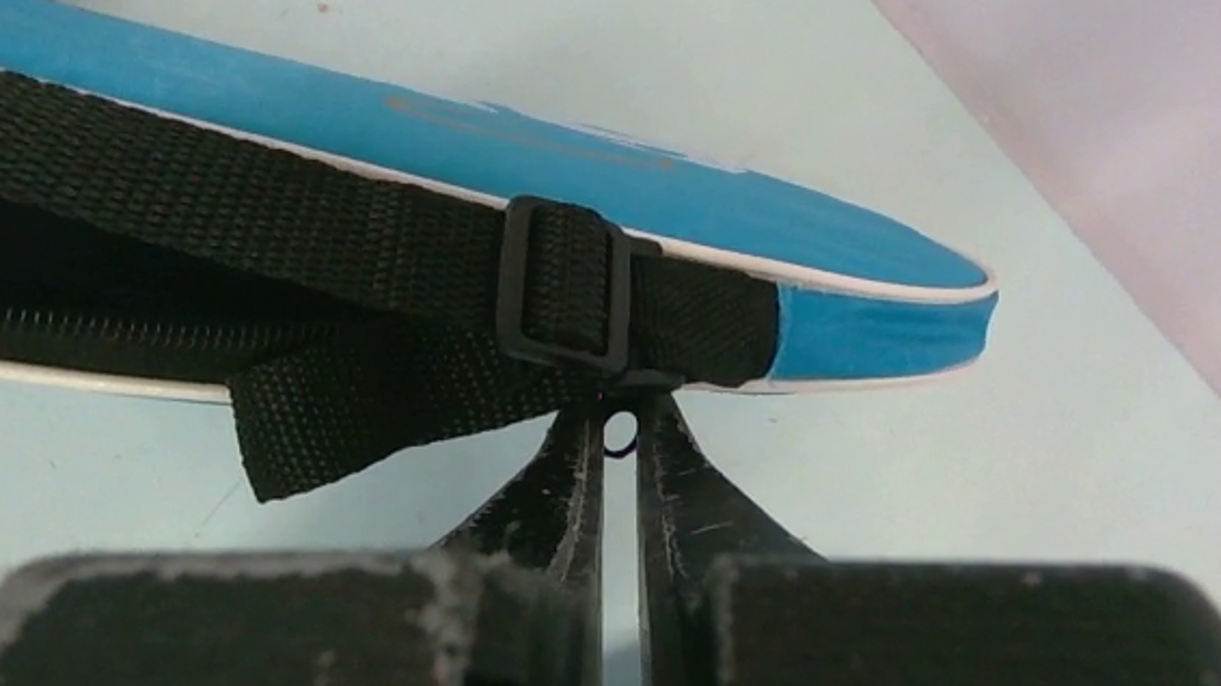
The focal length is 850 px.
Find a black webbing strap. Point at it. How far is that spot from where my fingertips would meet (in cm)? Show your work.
Where the fingertips would meet: at (622, 407), depth ≈ 14.9 cm
Black webbing strap: at (313, 264), depth ≈ 10.5 cm
Ahead = object depth - fingertip depth = 10.5 - 14.9 = -4.4 cm
Right of the fingertips ≈ -3.8 cm
Down from the fingertips ≈ -2.3 cm
Total distance = √(ahead² + right² + down²) = √((-4.4)² + (-3.8)² + (-2.3)²) = 6.3 cm
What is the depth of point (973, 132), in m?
0.447
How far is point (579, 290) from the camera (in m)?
0.116
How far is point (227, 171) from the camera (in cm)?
10.3
